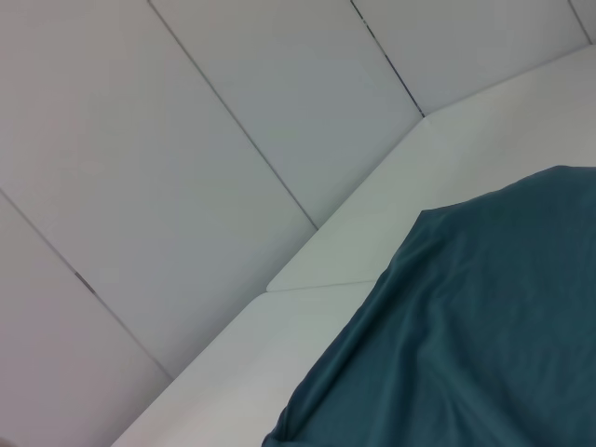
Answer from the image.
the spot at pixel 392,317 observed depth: 25 in.
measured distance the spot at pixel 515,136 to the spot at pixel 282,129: 18 in.
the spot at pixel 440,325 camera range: 22 in.
